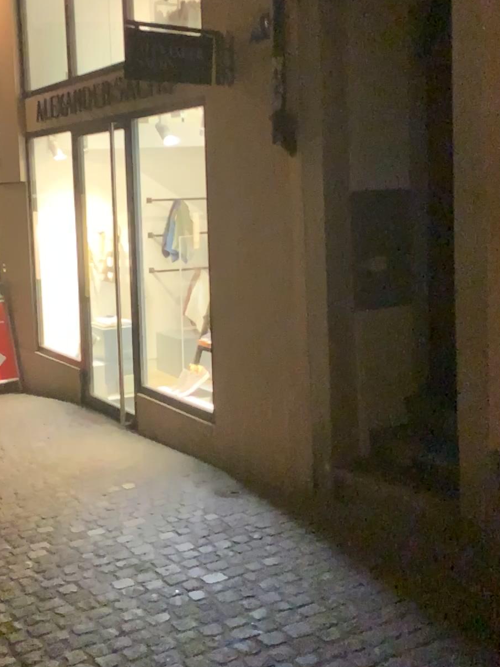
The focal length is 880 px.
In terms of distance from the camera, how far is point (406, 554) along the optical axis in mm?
4172

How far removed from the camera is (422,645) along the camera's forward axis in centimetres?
334

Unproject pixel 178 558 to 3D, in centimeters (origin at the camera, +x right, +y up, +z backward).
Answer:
(-35, -108, -432)

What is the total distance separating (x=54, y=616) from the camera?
12.3ft

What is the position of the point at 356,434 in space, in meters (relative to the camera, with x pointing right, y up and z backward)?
(0.59, -0.56, -5.00)

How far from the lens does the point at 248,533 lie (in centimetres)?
460

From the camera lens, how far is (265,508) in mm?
4971

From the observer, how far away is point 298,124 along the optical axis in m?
4.76

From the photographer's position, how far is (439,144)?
4.90 metres

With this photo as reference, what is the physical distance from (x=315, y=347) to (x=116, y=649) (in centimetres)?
207

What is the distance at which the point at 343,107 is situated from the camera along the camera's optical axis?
470cm

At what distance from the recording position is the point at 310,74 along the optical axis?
466cm

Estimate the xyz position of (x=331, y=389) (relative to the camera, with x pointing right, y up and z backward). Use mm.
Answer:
(446, -301, -4908)
